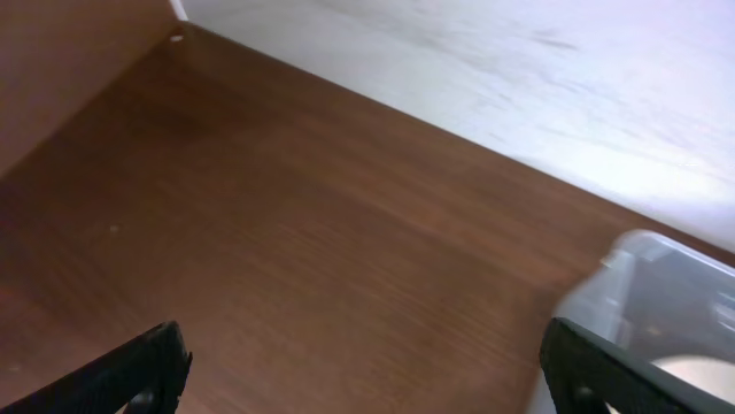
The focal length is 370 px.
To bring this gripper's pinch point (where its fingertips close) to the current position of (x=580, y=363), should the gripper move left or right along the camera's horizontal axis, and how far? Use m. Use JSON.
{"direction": "right", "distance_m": 0.047}

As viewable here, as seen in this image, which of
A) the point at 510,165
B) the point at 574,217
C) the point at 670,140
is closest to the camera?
the point at 670,140

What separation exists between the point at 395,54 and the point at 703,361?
16.54 inches

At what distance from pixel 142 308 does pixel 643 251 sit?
18.68 inches

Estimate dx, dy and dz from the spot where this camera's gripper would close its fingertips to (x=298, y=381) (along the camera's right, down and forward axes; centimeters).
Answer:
(-6.8, 13.6, 26.8)

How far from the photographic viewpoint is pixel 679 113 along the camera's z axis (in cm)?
34.0

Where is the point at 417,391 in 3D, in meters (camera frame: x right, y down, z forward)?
(0.047, 0.179, 0.361)

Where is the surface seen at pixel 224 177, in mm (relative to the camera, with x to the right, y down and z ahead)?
(-181, -38, 466)

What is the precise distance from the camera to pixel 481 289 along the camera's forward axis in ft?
1.341

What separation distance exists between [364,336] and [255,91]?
370mm

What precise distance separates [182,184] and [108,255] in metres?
0.112

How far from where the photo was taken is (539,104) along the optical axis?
0.406 m

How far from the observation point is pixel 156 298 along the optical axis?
39.6 cm

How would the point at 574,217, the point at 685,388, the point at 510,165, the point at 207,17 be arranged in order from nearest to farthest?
the point at 685,388, the point at 574,217, the point at 510,165, the point at 207,17

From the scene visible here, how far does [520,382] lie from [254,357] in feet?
0.874

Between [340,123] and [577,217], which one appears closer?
[577,217]

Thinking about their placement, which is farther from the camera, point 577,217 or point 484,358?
point 577,217

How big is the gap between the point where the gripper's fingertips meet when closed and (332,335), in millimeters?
306

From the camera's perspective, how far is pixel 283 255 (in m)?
0.421

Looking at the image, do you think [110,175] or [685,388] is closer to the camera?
[685,388]

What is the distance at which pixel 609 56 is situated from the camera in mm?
332

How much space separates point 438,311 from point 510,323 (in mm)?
77

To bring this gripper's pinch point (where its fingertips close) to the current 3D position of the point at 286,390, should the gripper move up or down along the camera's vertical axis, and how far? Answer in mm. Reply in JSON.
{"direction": "down", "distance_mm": 143}

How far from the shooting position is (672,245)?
0.940ft

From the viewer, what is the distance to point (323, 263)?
1.371ft

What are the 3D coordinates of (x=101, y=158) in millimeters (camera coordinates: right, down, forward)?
(-344, -64, 476)

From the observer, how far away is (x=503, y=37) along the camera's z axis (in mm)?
367
